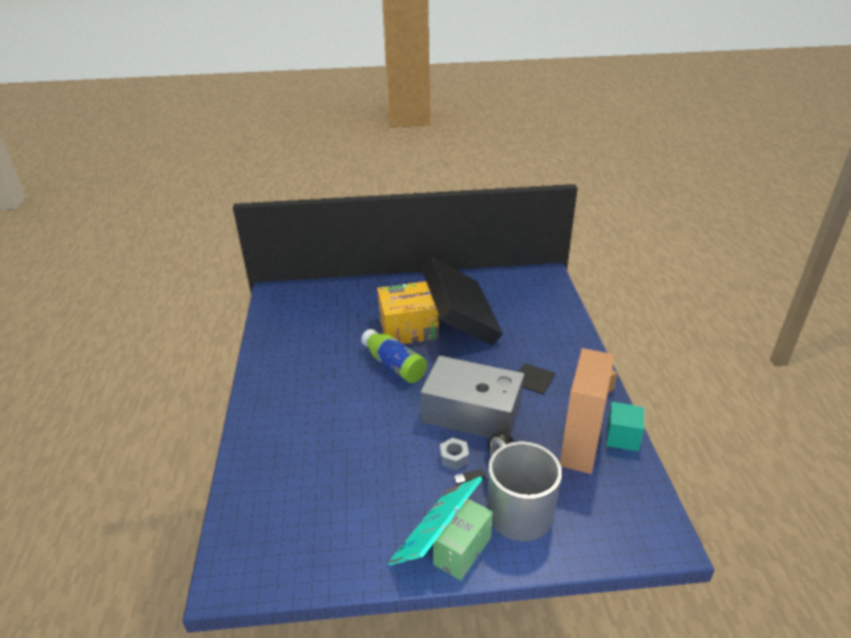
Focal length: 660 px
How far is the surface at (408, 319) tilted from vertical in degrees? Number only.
1

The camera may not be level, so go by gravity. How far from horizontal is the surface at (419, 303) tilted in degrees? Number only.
2

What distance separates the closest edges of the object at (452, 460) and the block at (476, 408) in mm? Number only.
35

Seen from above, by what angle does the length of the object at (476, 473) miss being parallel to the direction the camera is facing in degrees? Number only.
77

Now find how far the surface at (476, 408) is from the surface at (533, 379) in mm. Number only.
167

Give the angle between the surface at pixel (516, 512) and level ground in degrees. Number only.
89

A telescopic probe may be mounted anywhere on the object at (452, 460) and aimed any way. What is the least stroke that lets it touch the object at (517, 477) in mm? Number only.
36

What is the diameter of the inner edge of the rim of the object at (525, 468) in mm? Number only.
84

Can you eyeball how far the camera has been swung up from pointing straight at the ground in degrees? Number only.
54

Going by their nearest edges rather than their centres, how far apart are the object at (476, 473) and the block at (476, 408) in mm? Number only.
67

